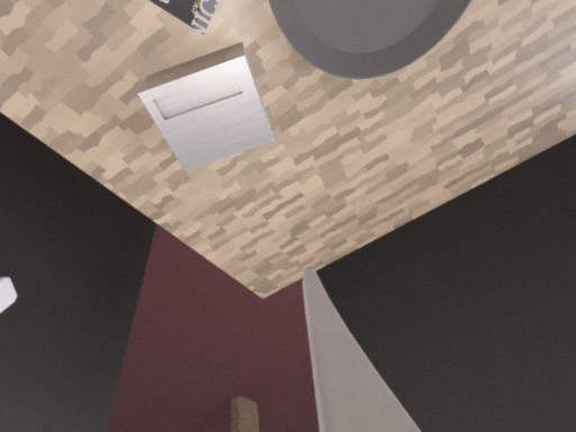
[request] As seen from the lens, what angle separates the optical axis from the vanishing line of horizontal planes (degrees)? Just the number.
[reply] 48
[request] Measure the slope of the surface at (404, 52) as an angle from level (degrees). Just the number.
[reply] 37
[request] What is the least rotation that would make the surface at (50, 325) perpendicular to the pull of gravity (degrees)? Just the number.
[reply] 90
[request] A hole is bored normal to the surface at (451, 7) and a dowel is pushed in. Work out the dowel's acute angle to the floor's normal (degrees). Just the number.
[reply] 37
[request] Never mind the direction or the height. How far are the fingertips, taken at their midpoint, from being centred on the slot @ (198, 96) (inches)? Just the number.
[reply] 1
